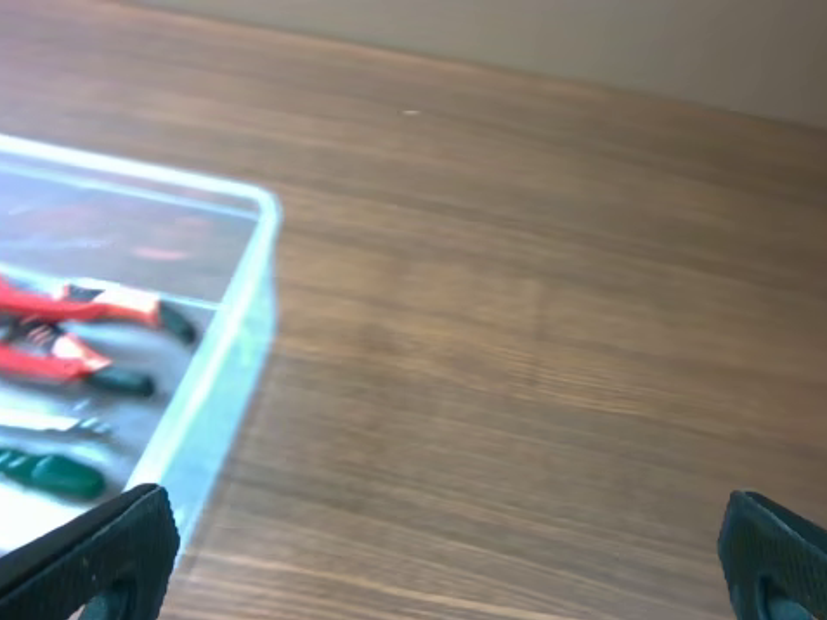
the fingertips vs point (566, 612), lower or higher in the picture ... higher
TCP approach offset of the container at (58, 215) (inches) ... 12
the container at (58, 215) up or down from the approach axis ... down
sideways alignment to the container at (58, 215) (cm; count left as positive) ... +28
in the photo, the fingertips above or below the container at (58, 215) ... below
